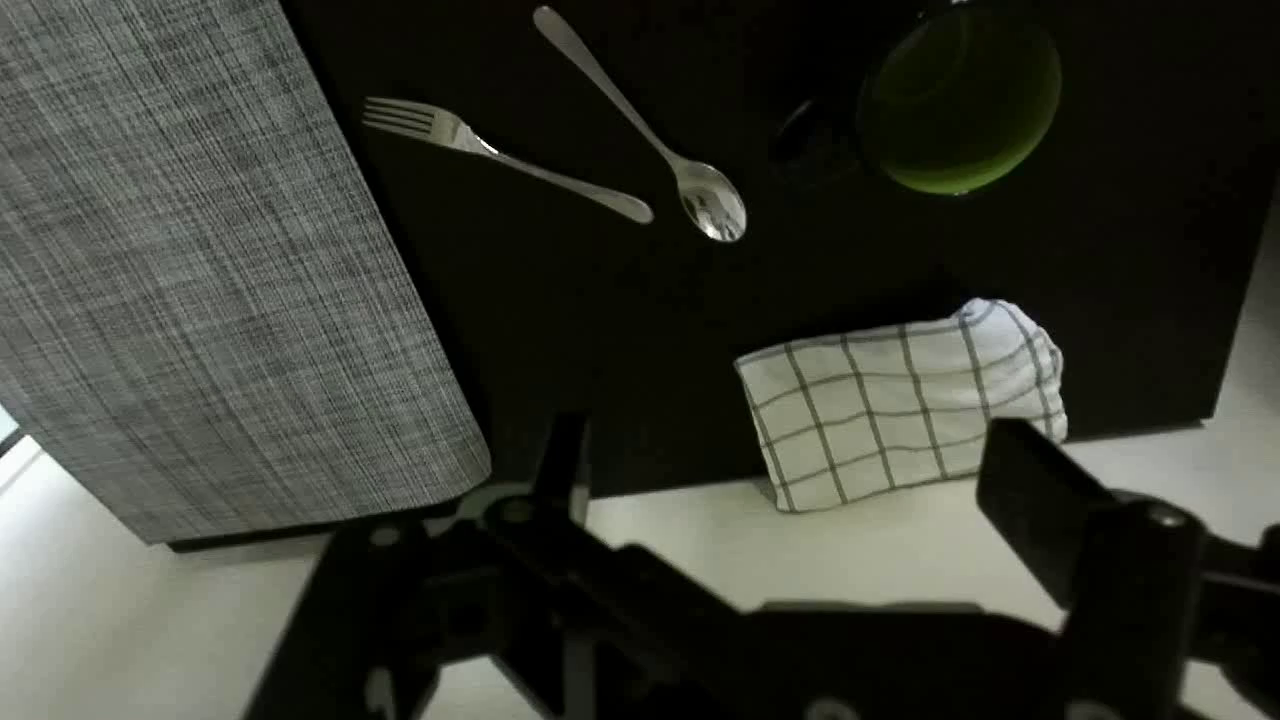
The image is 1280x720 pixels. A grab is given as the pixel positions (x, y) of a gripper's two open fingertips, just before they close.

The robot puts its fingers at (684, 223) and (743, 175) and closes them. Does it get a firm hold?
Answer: Yes

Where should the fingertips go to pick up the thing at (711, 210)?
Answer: [[677, 222], [745, 169]]

